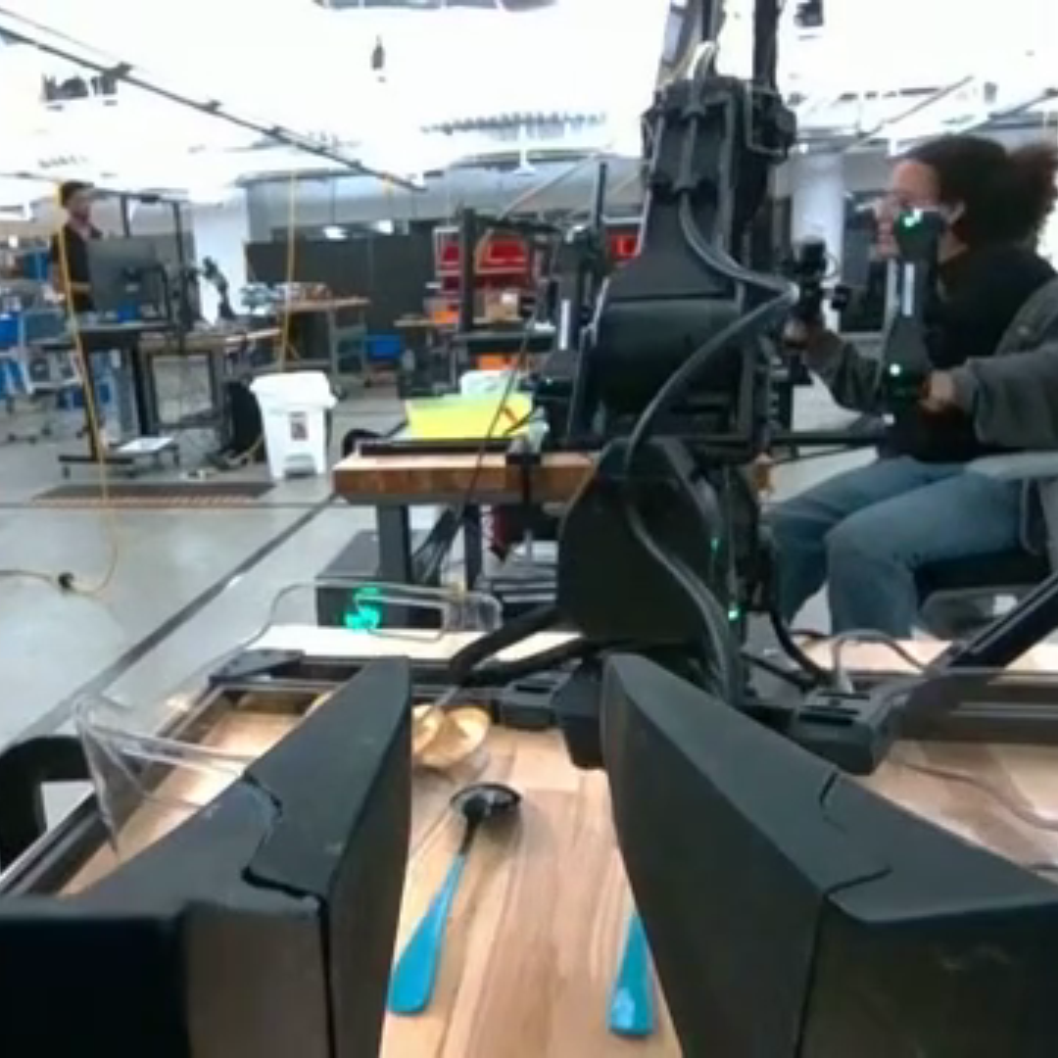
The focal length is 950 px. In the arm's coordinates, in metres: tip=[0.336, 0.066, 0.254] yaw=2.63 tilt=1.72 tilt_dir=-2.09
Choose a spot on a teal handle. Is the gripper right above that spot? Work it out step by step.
Teal handle: at (412, 980)
Spot straight below the gripper: below the image
Error right in the image ≈ -0.032 m
Error up in the image ≈ 0.289 m
Image right, in the arm's axes = (cos(yaw), sin(yaw)) = (cos(2.63), sin(2.63)) = (-0.872, 0.490)
Image up, in the arm's axes = (-sin(yaw), cos(yaw)) = (-0.490, -0.872)
Move = error right · image right + error up · image up = -0.032 · (-0.872, 0.490) + 0.289 · (-0.490, -0.872) = (-0.114, -0.268) m
New position = tip + move = (0.336, 0.066) + (-0.114, -0.268) = (0.222, -0.202) m
Distance to move = √((-0.114)² + (-0.268)²) = 0.291 m
Lined up (within 0.02 m)? 0.291 ≥ 0.02, so no
